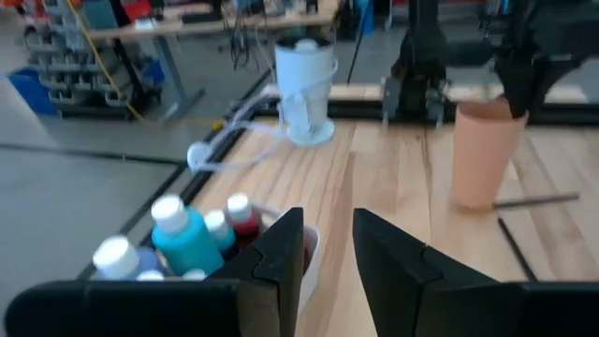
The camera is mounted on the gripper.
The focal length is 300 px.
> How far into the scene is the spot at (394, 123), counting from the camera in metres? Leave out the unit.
0.638
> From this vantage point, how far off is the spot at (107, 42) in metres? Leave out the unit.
2.399
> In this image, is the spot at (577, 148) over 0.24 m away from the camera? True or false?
True
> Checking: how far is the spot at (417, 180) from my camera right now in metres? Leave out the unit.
0.499
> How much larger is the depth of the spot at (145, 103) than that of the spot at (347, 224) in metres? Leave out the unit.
2.420
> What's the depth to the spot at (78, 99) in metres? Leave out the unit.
2.761
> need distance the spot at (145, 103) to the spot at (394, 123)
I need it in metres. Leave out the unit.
2.844
